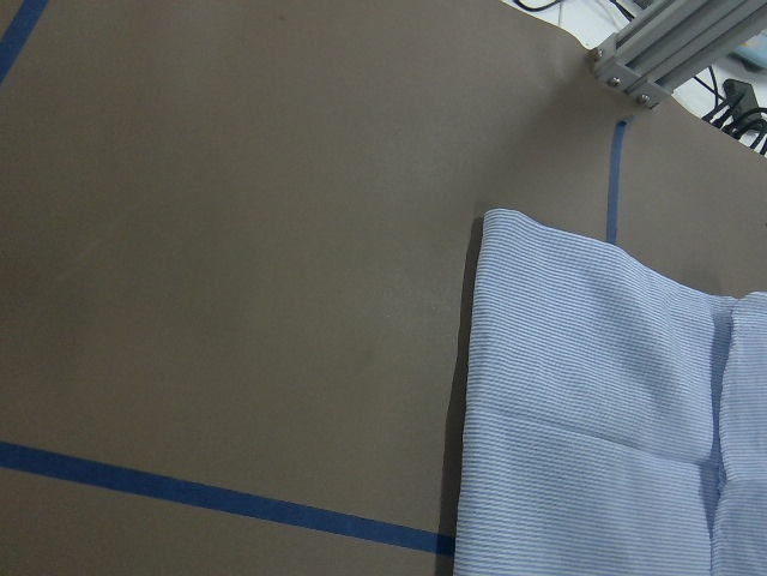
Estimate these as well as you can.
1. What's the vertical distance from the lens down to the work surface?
29.0 cm
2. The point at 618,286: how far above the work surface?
1.7 cm
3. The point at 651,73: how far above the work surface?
3.1 cm
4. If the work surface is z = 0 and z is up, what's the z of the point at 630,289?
1.7 cm
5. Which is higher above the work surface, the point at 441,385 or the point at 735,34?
the point at 735,34
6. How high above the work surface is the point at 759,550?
2.3 cm
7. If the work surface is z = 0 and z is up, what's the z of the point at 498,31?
0.0 cm
